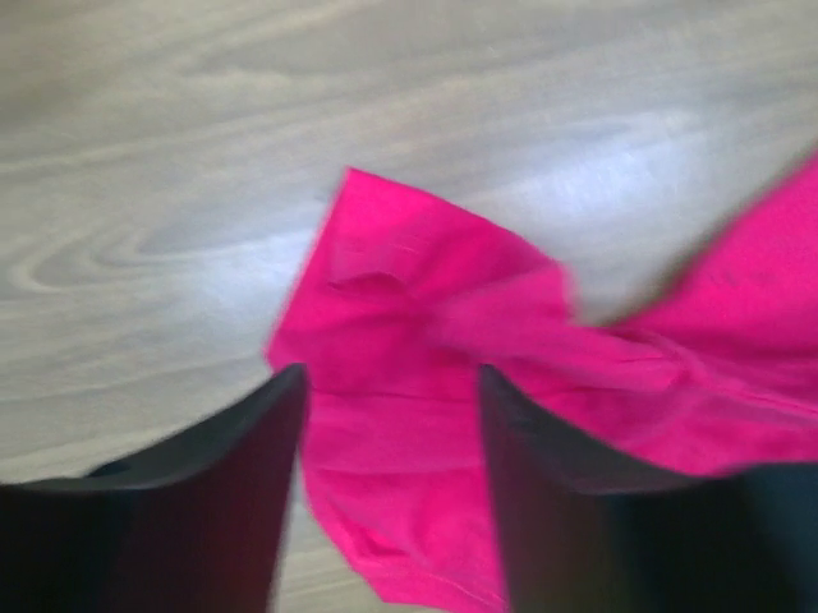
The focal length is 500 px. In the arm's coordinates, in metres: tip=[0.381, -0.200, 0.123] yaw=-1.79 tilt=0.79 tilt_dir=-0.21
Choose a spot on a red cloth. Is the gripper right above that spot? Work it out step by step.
Red cloth: pixel (416, 293)
Where the gripper would land: (401, 333)
Error right in the picture: about 0.008 m
Error up in the picture: about 0.020 m
Picture right, in the arm's axes = (cos(yaw), sin(yaw)) = (cos(-1.79), sin(-1.79)) = (-0.217, -0.976)
Picture up, in the arm's axes = (-sin(yaw), cos(yaw)) = (0.976, -0.217)
Move = error right * picture right + error up * picture up = 0.008 * (-0.217, -0.976) + 0.020 * (0.976, -0.217) = (0.018, -0.012) m
New position = tip + move = (0.381, -0.200) + (0.018, -0.012) = (0.399, -0.212) m
Length of the move = sqrt(0.018^2 + (-0.012)^2) = 0.022 m
Lined up (within 0.02 m)? 0.022 >= 0.02, so no
